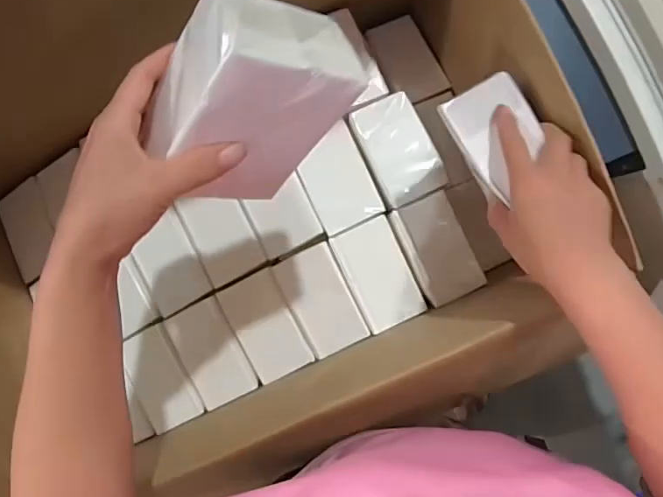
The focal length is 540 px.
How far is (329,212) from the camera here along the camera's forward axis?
59.0 centimetres

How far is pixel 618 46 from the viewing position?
1.379 feet

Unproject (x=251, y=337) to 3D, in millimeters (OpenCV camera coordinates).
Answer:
(-91, 98, 596)

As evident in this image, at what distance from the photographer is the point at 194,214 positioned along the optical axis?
2.727 ft

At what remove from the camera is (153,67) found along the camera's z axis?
30.3cm

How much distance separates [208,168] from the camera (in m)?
0.297

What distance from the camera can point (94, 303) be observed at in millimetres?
288

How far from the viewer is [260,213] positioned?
0.593 meters

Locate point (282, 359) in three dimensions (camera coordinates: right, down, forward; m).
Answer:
(-0.056, 0.123, 0.597)

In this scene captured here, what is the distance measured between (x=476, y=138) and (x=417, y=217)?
0.523 ft

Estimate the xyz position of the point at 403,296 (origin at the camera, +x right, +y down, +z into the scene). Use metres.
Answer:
(0.080, 0.053, 0.592)

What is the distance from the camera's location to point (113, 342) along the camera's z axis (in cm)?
31.5

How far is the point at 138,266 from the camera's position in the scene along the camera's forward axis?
0.599m
